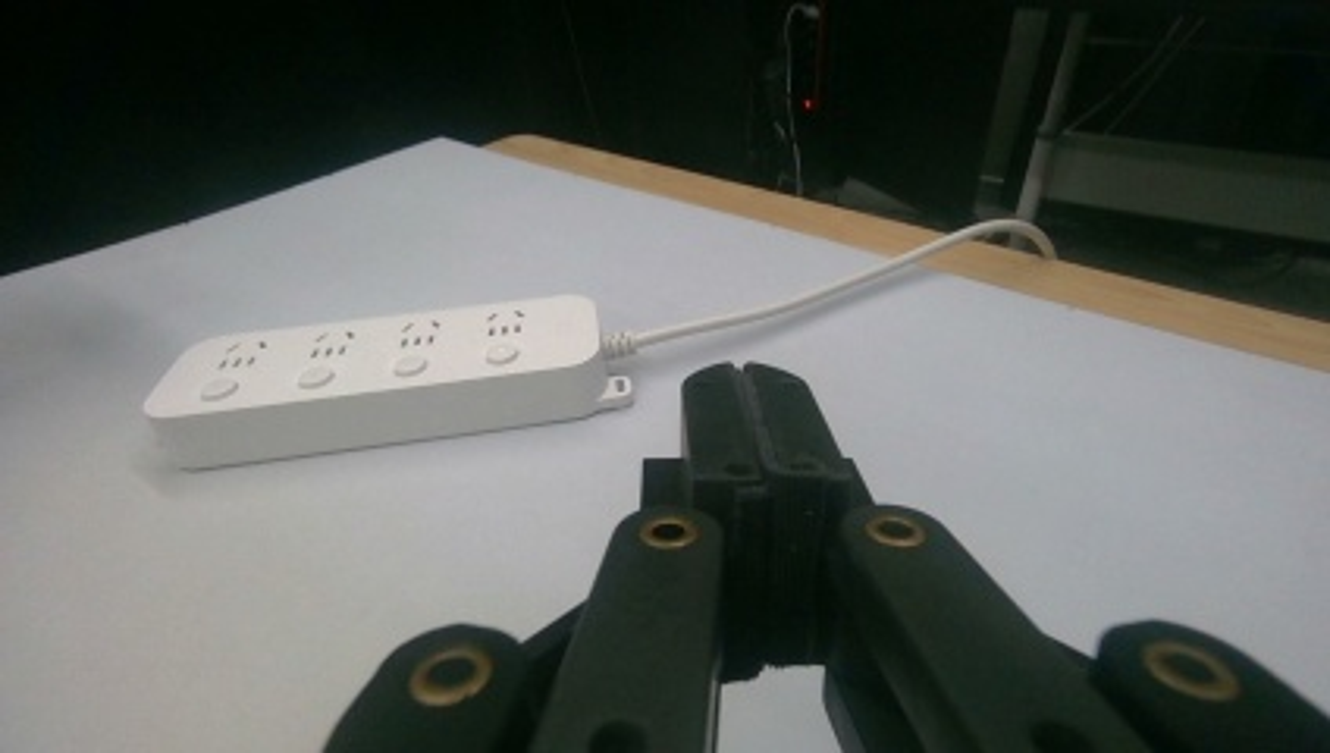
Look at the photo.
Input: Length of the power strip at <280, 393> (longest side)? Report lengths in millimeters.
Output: 199 mm
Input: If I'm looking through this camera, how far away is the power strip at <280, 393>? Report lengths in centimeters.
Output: 30.4 cm
